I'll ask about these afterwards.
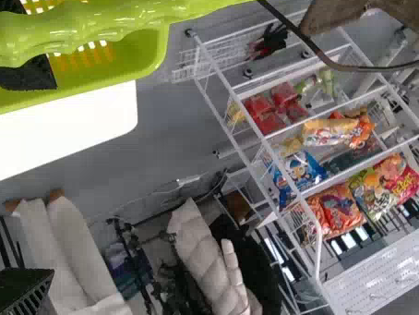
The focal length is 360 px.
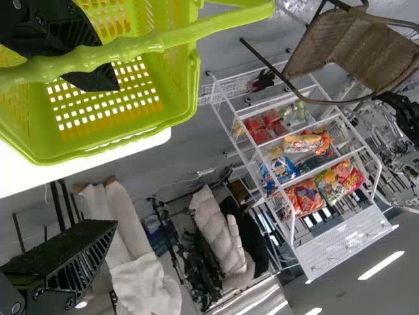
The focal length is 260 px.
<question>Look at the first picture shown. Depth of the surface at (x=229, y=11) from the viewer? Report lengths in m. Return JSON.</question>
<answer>{"answer_m": 1.78}</answer>
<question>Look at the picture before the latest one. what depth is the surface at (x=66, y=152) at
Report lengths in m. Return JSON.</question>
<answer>{"answer_m": 0.82}</answer>
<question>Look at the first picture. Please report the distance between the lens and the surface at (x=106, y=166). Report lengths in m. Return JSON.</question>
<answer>{"answer_m": 2.46}</answer>
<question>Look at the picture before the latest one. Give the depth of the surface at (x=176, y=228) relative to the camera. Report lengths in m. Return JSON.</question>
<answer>{"answer_m": 3.27}</answer>
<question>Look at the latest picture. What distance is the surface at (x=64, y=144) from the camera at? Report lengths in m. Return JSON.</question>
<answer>{"answer_m": 0.39}</answer>
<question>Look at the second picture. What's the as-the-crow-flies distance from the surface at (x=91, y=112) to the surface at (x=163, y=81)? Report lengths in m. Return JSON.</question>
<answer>{"answer_m": 0.13}</answer>
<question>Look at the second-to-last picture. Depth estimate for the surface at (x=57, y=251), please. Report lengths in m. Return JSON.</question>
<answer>{"answer_m": 2.16}</answer>
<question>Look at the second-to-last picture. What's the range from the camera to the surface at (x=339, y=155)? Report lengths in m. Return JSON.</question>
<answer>{"answer_m": 2.00}</answer>
